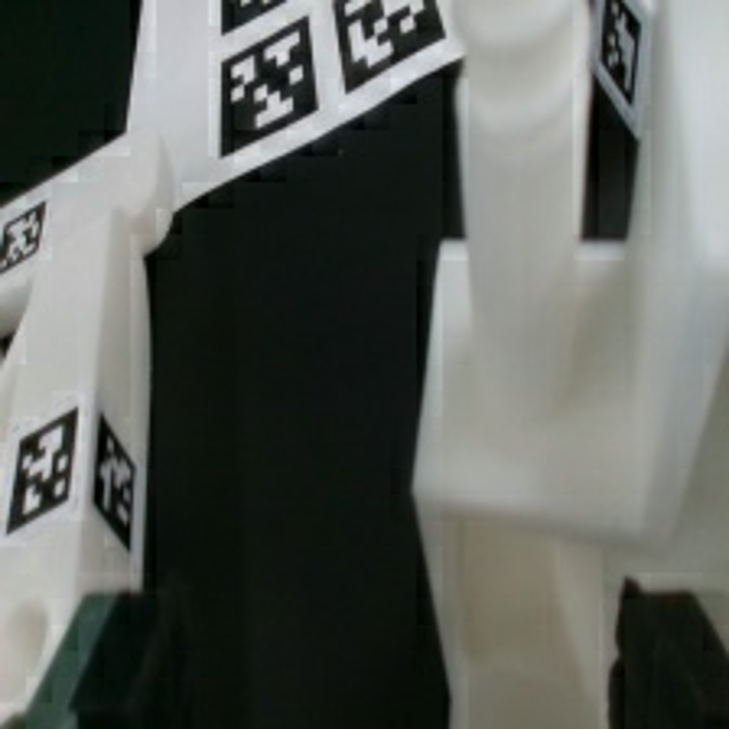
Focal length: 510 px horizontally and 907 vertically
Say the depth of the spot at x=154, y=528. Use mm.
174
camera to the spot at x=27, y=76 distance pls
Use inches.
12.5
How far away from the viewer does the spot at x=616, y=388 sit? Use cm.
7.5
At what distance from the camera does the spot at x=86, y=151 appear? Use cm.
27.0
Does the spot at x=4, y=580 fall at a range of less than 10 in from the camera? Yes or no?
Yes.
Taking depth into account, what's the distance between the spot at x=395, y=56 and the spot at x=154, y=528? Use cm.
15.2
